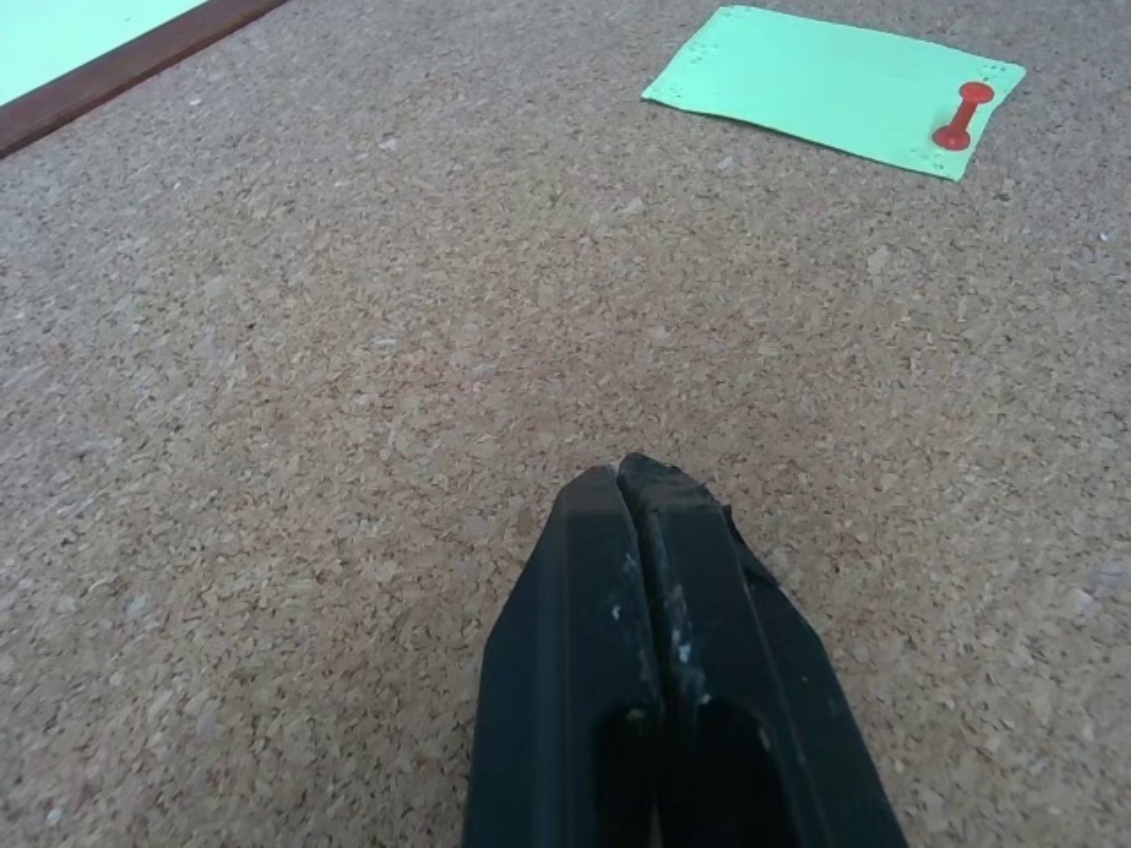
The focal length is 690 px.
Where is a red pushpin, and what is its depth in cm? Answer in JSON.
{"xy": [960, 115], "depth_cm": 14.8}
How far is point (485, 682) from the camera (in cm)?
6.8
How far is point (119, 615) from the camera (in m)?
0.098
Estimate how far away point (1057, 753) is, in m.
0.083
